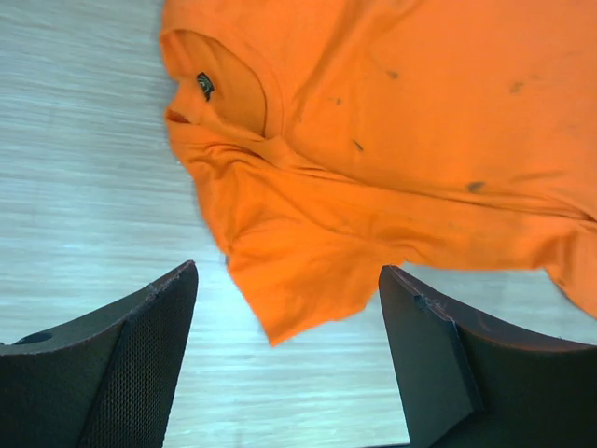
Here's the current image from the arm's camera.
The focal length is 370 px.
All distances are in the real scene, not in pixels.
The distance of the spot at (482,373) from the spot at (34,103) is about 35.4 centimetres.
Of the spot at (419,76) and the spot at (73,291), the one farther from the camera is the spot at (419,76).
Straight-line distance, the spot at (73,291) to the spot at (315,199): 23.2 centimetres.
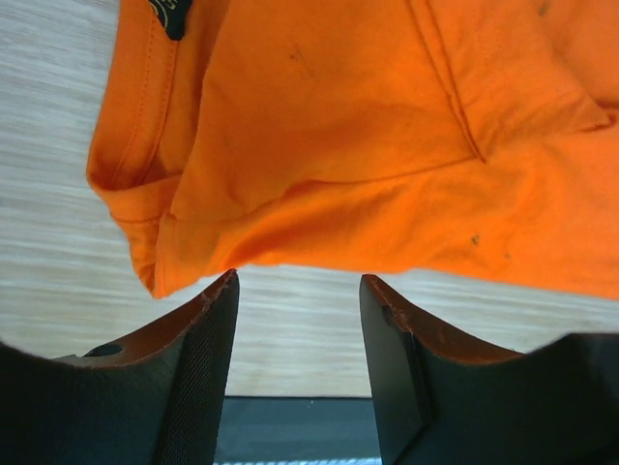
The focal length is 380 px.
The distance of the spot at (377,24) from the spot at (256,326) is about 18.3 centimetres.
Of the spot at (309,130) and the spot at (540,181), the one farther from the camera is the spot at (540,181).
Straight-line distance, the spot at (309,130) to the spot at (540,181): 13.3 centimetres.
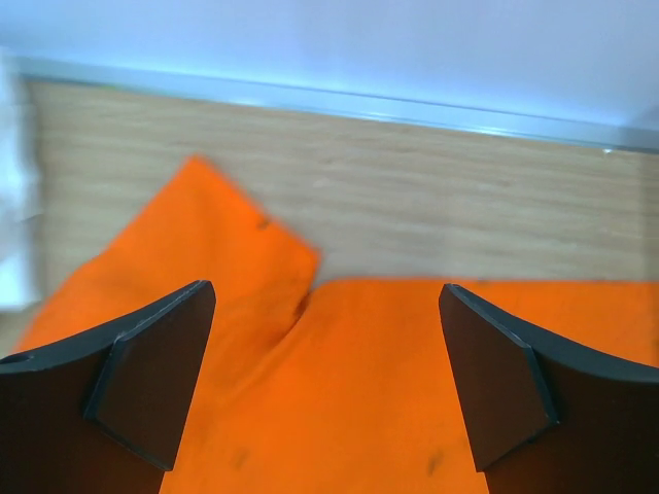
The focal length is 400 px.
The distance of the spot at (435,423) from the spot at (370,258) is about 14.1 centimetres.
Of the spot at (435,423) and the spot at (201,103), the one farther from the camera is the spot at (201,103).
Straight-line distance, the spot at (201,103) to the spot at (59,310): 23.2 centimetres.
